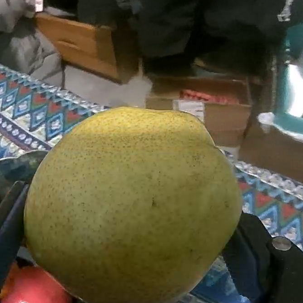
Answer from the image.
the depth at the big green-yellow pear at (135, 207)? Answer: Around 3.1 inches
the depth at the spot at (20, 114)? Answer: Around 15.9 inches
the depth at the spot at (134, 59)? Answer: Around 34.9 inches
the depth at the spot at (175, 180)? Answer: Around 3.2 inches
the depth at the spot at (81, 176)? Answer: Around 3.3 inches
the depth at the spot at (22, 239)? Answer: Around 3.6 inches
